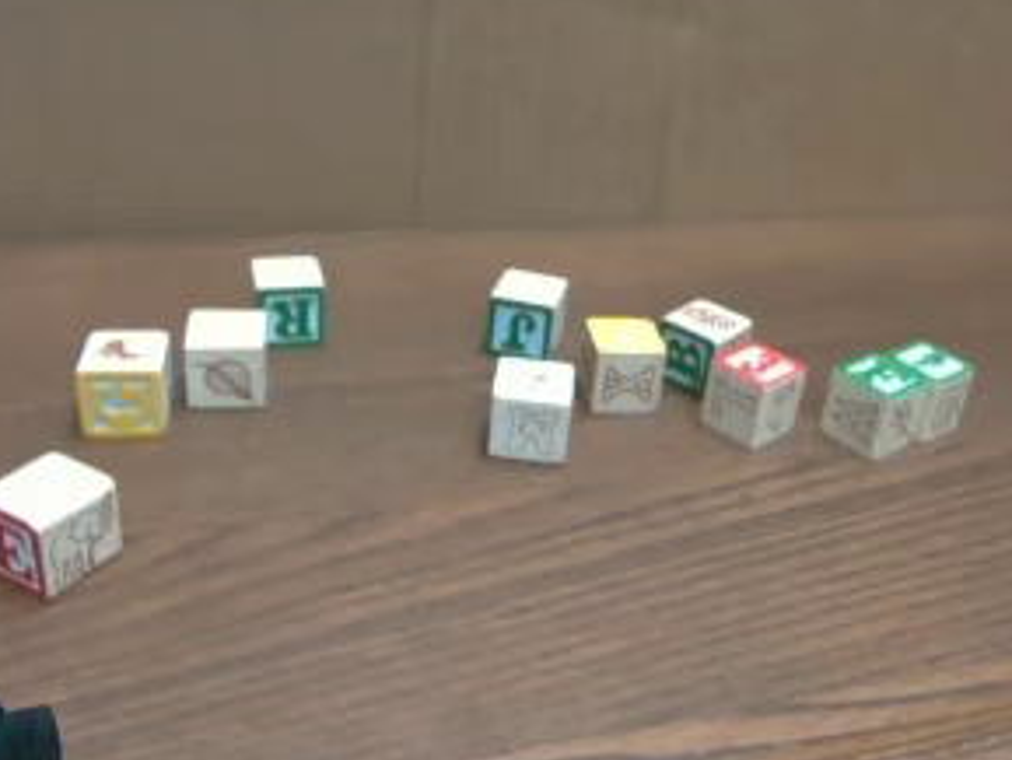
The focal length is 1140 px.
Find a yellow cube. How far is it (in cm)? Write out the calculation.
Location: (124, 369)
Endpoints: (124, 330), (124, 436)
Span in pixels = 436 − 330 = 106 px
Real span ≈ 3.9 cm
Depth = focal length × real span / span in pixels = 1140 × 3.9 / 106 = 41.9 cm
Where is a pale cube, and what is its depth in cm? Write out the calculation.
Location: (47, 513)
Endpoints: (20, 472), (80, 579)
Span in pixels = √((80 − 20)² + (579 − 472)²) = 123 px
Real span ≈ 3.8 cm
Depth = focal length × real span / span in pixels = 1140 × 3.8 / 123 = 35.2 cm
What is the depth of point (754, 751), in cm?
32.7
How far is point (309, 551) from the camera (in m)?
0.383
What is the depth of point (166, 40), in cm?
55.7
